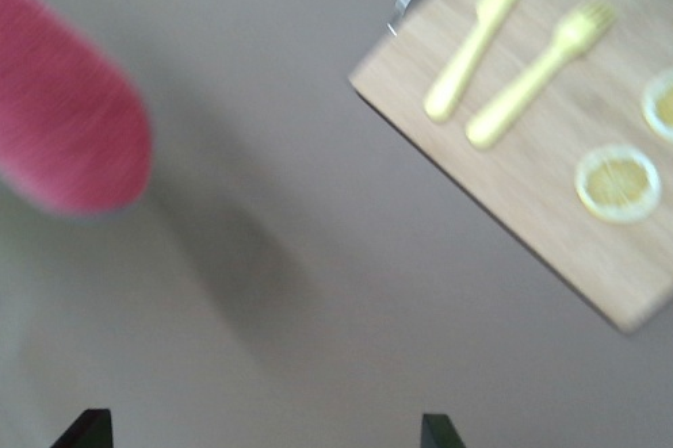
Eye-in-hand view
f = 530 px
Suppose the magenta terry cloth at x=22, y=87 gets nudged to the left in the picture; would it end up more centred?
no

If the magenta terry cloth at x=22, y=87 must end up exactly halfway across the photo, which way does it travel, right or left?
right

